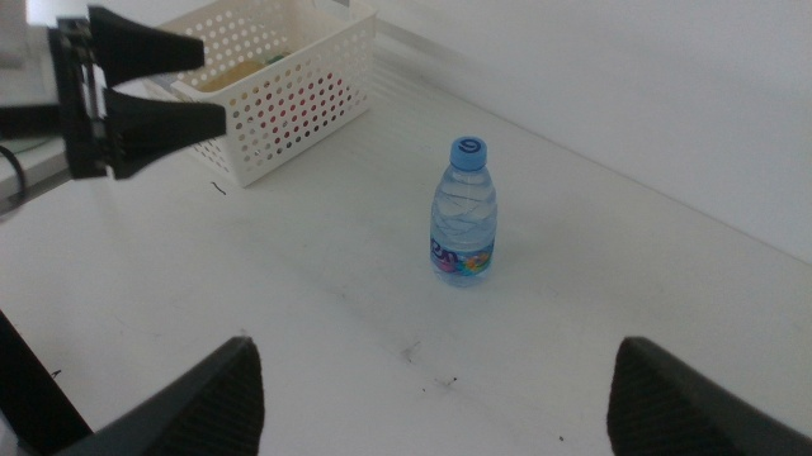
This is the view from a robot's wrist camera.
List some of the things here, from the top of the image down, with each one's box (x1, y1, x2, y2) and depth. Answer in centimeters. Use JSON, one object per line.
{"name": "white plastic basket", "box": [145, 0, 376, 186], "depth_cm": 66.9}
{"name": "clear plastic water bottle", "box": [430, 137, 497, 286], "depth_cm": 51.8}

